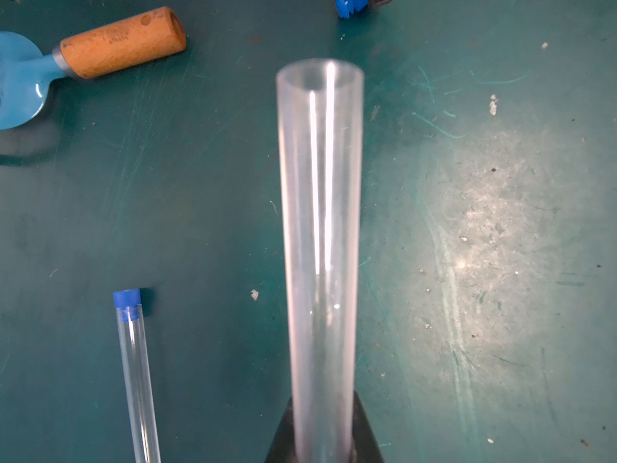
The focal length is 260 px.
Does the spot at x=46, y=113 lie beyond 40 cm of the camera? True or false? false
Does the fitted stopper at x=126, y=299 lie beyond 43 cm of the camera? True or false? false
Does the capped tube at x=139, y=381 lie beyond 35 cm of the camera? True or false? false
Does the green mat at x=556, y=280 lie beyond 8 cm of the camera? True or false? true
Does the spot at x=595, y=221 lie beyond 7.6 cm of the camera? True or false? true
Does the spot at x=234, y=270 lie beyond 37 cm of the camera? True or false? false
